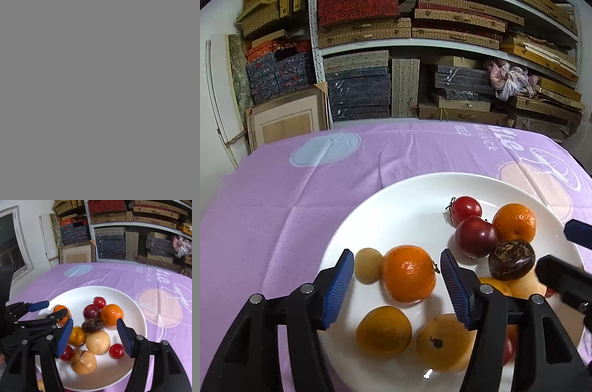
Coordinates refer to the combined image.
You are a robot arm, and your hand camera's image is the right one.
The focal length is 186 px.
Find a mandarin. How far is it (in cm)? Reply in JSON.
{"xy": [408, 273], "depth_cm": 12.1}
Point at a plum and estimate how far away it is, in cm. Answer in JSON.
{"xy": [475, 236], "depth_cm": 14.8}
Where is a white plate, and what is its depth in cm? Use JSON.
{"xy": [396, 205], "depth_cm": 19.8}
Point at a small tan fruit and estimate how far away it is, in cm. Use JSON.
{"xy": [368, 265], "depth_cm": 14.5}
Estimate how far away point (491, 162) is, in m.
0.307
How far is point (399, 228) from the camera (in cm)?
19.1
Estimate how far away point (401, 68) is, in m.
0.873
